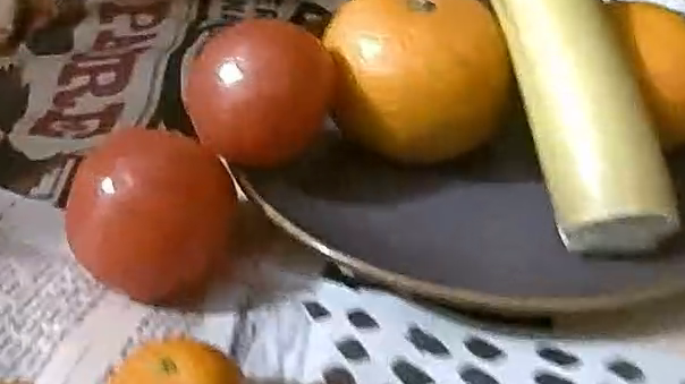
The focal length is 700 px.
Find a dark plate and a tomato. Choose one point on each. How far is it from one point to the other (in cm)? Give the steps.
Dark plate: pixel (466, 236), depth ≈ 21.3 cm
Tomato: pixel (151, 205), depth ≈ 18.1 cm
Offset across the image ≈ 8.9 cm
Depth offset = 21.3 - 18.1 = 3.2 cm
Distance = √(offset across the image² + depth offset²) = √(8.9² + 3.2²) = 9.5 cm
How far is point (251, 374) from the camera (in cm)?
18.1
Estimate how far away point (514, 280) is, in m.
0.190
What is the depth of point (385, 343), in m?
0.189
